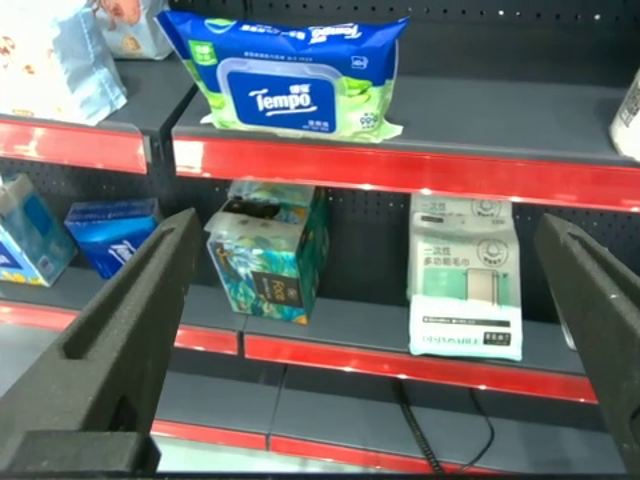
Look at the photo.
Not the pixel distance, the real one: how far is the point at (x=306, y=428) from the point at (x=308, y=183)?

Approximately 26.5 inches.

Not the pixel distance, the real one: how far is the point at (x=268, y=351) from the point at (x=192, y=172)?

Approximately 14.0 inches.

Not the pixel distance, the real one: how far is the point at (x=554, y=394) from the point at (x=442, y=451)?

Approximately 12.5 inches.

